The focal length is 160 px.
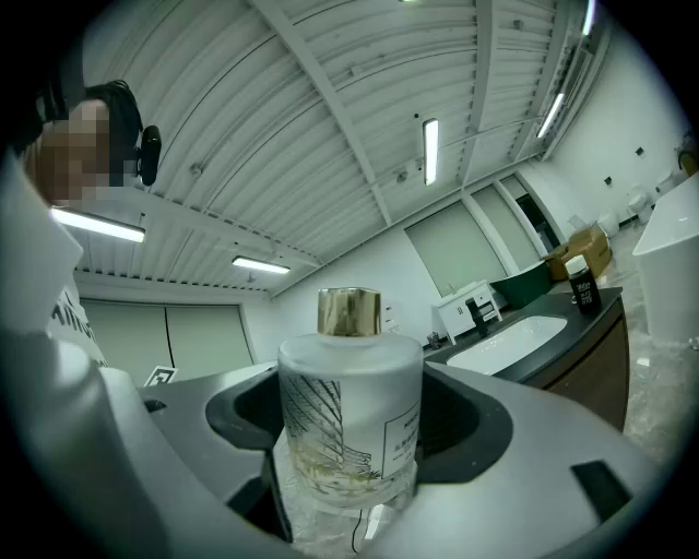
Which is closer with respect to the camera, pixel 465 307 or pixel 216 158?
pixel 216 158

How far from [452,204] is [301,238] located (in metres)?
3.242

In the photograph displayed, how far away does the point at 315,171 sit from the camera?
69.96 inches

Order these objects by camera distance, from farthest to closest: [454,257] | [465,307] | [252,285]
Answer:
[252,285] > [454,257] > [465,307]

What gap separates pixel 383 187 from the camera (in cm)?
245.5

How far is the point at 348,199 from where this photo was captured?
247.0 centimetres

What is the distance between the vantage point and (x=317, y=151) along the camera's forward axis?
1.534m

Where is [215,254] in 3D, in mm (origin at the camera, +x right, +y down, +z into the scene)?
(-2276, -446, 2287)

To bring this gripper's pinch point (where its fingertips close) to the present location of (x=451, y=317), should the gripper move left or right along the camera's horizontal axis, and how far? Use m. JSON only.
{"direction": "right", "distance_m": 1.625}

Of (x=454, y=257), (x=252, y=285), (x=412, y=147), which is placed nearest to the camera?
(x=412, y=147)

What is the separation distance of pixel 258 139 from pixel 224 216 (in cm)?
108.8

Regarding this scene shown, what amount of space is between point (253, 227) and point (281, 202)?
0.592 metres

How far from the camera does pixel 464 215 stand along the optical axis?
9.765 ft

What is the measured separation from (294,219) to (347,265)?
1.677 m

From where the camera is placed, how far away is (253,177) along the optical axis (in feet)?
4.911

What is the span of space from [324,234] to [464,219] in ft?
9.578

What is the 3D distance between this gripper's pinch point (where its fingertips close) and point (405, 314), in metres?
3.278

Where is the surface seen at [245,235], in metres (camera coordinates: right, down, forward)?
(-1.549, -0.672, 2.110)

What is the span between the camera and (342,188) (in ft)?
7.229

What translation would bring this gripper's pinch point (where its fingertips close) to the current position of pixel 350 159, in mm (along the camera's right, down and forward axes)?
(-18, -1577, 1689)

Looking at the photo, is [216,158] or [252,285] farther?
[252,285]

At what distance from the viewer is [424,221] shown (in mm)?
3271

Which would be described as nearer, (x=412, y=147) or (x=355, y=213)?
(x=412, y=147)

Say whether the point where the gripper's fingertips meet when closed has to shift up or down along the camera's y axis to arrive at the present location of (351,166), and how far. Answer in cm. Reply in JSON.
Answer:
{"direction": "up", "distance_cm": 155.4}

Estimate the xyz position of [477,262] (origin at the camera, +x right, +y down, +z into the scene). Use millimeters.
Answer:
(2478, -376, 2792)

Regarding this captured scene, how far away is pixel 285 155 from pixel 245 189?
0.612 metres

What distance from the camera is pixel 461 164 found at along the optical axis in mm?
2413
